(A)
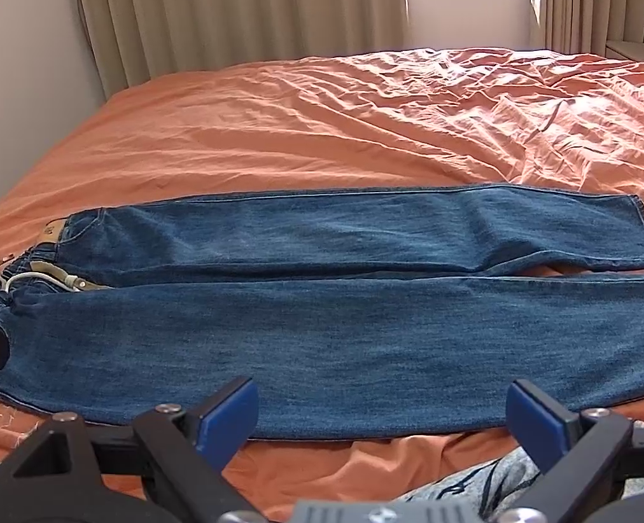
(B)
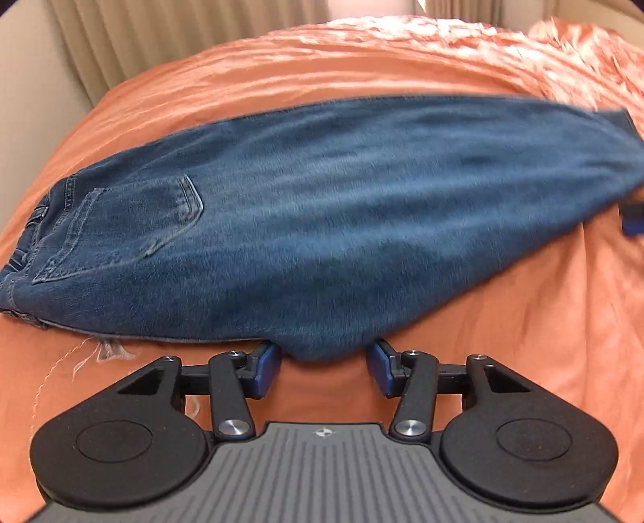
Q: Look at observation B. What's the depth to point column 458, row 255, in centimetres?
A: 16.1 cm
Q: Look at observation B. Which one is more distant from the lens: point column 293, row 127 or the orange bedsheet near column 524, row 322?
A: point column 293, row 127
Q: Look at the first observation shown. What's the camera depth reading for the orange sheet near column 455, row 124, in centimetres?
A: 83.7 cm
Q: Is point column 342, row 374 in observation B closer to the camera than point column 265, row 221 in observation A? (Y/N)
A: Y
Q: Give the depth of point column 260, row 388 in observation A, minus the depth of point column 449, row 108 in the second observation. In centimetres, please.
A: 12.6 cm
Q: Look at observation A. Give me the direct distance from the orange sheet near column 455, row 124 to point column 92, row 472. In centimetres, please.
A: 87.0 cm
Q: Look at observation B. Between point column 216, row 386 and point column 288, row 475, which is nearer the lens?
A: point column 288, row 475
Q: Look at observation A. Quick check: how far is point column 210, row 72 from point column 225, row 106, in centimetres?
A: 38.8 cm
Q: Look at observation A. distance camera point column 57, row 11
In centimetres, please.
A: 155.9 cm
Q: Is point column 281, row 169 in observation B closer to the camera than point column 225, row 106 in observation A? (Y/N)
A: Y
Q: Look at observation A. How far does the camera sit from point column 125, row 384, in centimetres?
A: 45.7 cm
